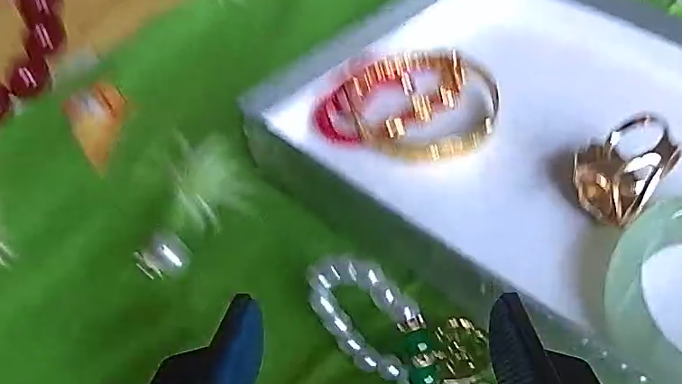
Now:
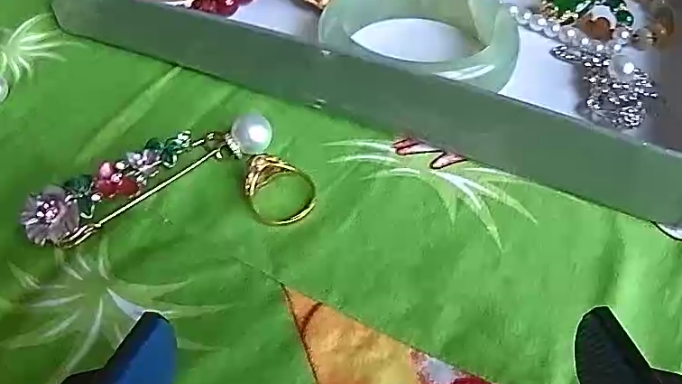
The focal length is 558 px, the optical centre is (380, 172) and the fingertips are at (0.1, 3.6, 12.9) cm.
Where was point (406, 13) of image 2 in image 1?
out of view
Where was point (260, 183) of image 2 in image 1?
out of view
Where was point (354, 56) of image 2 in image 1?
[655, 362]
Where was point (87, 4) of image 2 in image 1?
[295, 166]
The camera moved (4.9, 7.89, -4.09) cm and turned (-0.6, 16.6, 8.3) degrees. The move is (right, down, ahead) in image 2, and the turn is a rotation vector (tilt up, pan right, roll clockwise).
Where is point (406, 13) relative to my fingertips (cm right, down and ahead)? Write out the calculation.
Match in image 1: out of view, so can't triangulate
Depth: about 23.6 cm
Right of the camera: about 1.1 cm
Down from the camera: about -6.9 cm
From the fingertips = (right, down, depth) - fingertips = (1.1, -6.9, 23.6) - (0.1, 3.6, 12.9) = (1.0, -10.5, 10.7) cm
If I closed now, would that point be between the fingertips? no
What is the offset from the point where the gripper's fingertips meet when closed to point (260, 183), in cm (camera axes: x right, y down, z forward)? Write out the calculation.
Match in image 1: out of view, so can't triangulate
Depth: about 17.5 cm
Right of the camera = (x - centre x) * depth / focal length = (260 - 380) * 17.5 / 558 = -3.8 cm
Down from the camera = (y - centre y) * depth / focal length = (183 - 172) * 17.5 / 558 = 0.3 cm
From the fingertips = (right, down, depth) - fingertips = (-3.8, 0.3, 17.5) - (0.1, 3.6, 12.9) = (-3.9, -3.3, 4.6) cm
If I closed now, would that point be between the fingertips? no
